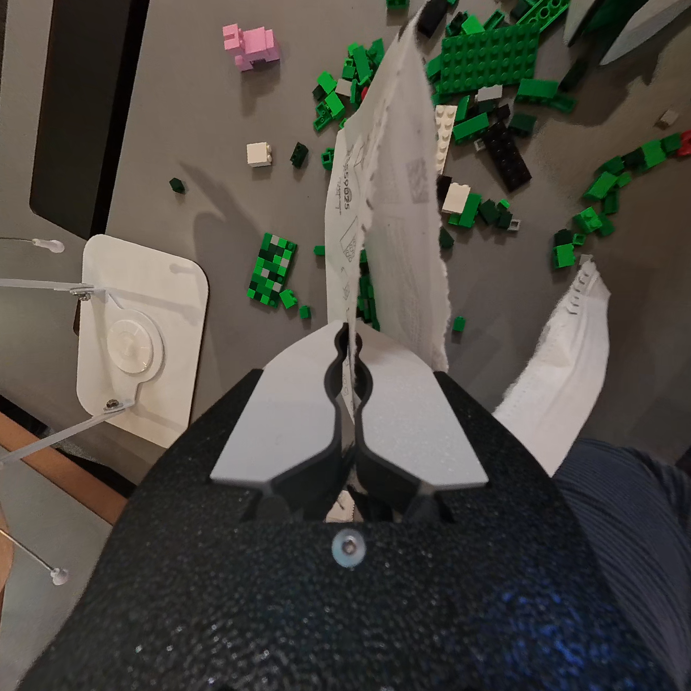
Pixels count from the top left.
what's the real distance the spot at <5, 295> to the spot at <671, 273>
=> roughly 27.7 inches
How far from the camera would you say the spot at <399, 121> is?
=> roughly 3.4 inches
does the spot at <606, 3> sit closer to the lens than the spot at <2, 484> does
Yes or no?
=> yes
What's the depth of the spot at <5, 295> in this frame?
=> roughly 15.1 inches
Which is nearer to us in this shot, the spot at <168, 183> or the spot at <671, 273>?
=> the spot at <671, 273>
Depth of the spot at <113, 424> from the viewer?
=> roughly 14.7 inches
